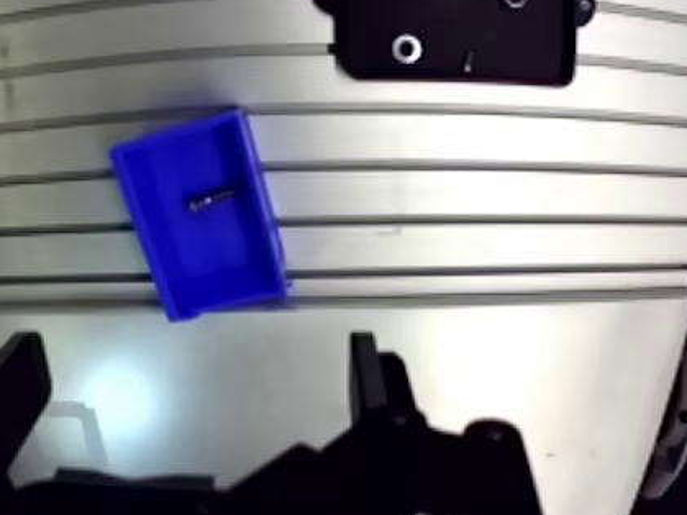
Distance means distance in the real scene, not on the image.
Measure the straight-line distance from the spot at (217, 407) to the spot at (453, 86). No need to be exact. About 378 millimetres apart.
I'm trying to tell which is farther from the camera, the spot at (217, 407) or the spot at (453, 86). Looks like the spot at (217, 407).
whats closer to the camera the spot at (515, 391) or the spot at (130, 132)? The spot at (130, 132) is nearer the lens.
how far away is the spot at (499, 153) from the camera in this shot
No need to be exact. I'd say 539 millimetres.
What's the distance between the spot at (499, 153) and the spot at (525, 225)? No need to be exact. It comes to 74 millimetres.
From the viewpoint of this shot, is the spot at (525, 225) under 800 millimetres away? yes
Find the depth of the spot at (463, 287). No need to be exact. Looks like 586 millimetres.
